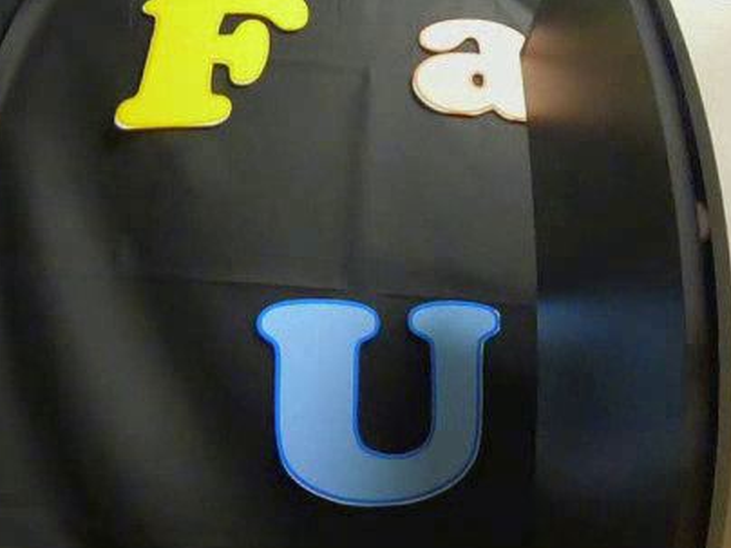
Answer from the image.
Estimate how far from the lens point <373, 190> is. Measure in centimeters. Digits only. 81.0
Estimate how far from the lens point <228, 237> is. Measure in centimeters. Digits only. 76.8
Estimate how far from the lens point <607, 15> is. Measure in centimeters. Digits only. 38.8
Estimate how far from the lens point <265, 84> is. Measure in centimeters. Digits only. 83.6
Estimate how far from the lens point <174, 56> is. Measure in centimeters. Digits only. 82.6
Estimate how far from the lens point <15, 24> is. Measure in centimeters. Digits only. 80.3
Give an estimate of the distance between point <607, 15> and point <205, 451>. Measure in centimeters. Digits only. 70.7
how far is it point <15, 24> to point <174, 56>
Measure in centimeters. Digits only. 33.8
